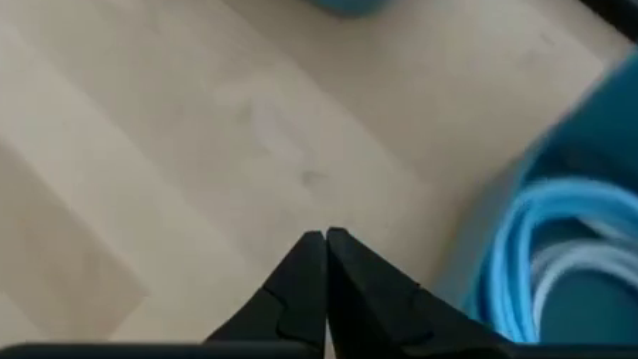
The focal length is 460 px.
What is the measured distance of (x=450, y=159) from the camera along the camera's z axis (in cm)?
26.1

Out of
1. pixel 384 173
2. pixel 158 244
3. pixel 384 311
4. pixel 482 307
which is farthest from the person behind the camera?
pixel 384 173

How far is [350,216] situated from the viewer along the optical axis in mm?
246

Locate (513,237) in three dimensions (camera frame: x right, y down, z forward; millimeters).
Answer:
(88, 26, 218)

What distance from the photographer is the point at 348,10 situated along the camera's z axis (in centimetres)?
25.8

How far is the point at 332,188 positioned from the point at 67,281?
5.64 inches

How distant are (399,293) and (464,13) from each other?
0.254 m

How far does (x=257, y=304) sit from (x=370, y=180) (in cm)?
18.8

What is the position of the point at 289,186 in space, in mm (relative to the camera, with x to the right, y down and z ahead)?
(-16, 4, 246)

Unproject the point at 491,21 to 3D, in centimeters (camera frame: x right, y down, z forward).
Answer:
(10.3, -9.6, 28.6)

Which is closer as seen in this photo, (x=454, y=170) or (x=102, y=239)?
(x=102, y=239)

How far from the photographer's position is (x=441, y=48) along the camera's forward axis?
27.7 centimetres

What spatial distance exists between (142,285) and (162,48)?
132 mm

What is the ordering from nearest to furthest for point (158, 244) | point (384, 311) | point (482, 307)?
point (384, 311)
point (482, 307)
point (158, 244)

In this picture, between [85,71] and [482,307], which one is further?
[85,71]

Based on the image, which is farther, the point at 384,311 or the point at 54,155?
the point at 54,155

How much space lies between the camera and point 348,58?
0.268 m

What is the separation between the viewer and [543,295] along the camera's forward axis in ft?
0.776

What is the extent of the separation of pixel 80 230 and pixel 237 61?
125 millimetres

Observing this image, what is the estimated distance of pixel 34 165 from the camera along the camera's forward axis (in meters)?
0.230

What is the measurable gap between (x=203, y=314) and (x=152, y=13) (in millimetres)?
173

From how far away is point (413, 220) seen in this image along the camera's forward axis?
0.250 m

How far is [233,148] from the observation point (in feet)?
0.809
